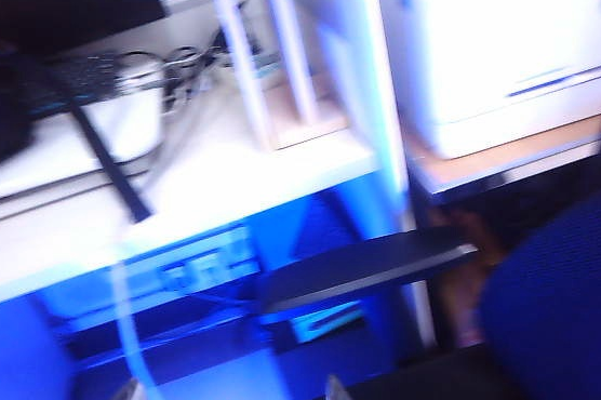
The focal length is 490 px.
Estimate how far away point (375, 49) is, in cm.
50.8
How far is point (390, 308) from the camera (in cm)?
62.0
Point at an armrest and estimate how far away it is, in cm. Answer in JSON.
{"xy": [344, 274], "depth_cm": 57.9}
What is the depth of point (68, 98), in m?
0.705
